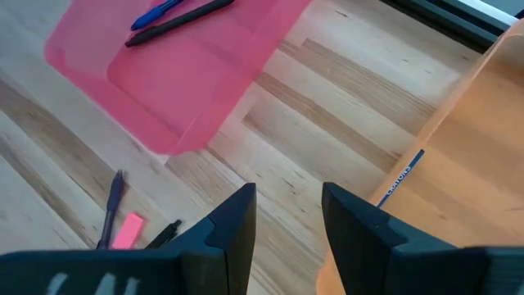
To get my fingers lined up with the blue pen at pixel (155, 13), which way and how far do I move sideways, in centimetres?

14.1 centimetres left.

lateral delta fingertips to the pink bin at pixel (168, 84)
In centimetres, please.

12.4 centimetres left.

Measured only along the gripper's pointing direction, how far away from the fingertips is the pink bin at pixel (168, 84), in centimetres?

Approx. 21.7 centimetres.

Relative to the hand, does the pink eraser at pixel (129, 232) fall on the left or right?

Left.

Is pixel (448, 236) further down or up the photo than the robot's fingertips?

Down.

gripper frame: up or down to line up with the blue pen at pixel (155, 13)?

Up.

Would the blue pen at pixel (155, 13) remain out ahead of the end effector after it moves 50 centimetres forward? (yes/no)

No.

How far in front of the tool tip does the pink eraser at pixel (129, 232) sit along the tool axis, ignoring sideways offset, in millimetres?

Approx. 148 millimetres.

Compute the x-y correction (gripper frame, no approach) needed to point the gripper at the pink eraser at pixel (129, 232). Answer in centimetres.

16.3 centimetres left and 13.6 centimetres down.

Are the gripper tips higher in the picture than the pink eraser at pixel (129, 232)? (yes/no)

Yes.

